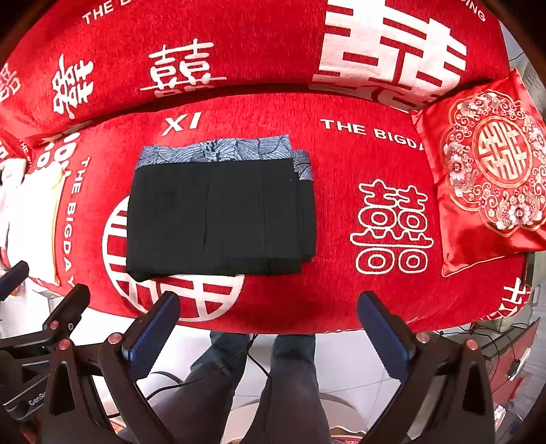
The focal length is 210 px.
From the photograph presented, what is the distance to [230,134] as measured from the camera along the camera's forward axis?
14.68 inches

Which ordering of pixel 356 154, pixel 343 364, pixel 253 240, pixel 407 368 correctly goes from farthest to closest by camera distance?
1. pixel 343 364
2. pixel 356 154
3. pixel 253 240
4. pixel 407 368

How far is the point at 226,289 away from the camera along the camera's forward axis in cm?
33.2

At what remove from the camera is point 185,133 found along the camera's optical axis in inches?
15.19

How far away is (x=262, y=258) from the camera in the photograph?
26.5 centimetres

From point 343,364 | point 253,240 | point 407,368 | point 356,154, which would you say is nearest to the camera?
point 407,368

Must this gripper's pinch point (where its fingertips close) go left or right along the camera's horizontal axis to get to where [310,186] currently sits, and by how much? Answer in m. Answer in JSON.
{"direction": "right", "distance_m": 0.060}

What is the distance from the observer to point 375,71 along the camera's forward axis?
30.2 centimetres

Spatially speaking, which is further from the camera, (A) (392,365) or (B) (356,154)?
(B) (356,154)

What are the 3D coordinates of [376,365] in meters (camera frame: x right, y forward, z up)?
(0.516, 0.764, -0.636)

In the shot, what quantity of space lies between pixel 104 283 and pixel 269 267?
370mm

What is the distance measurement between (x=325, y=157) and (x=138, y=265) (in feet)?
1.198

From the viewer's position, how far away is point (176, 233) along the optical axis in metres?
0.276

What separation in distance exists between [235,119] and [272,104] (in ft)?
0.284

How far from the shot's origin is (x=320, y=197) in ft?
1.129

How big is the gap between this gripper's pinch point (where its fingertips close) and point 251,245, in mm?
142

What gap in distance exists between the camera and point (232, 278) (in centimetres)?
33.2

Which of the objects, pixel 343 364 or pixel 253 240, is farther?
pixel 343 364

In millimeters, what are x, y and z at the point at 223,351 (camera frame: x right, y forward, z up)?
(-132, 538, -348)

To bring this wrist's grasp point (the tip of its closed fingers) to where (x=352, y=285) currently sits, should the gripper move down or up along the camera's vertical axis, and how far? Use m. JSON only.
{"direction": "down", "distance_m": 0.052}

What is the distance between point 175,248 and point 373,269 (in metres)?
0.319

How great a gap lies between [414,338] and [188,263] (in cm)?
26.9

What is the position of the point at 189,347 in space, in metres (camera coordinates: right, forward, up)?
(-0.351, 0.785, -0.505)

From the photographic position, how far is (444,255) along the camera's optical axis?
12.73 inches

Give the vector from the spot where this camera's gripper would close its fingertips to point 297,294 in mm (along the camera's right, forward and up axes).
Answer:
(46, 204, -65)

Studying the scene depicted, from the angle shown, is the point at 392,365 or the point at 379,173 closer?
the point at 392,365

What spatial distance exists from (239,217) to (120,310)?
1.175 feet
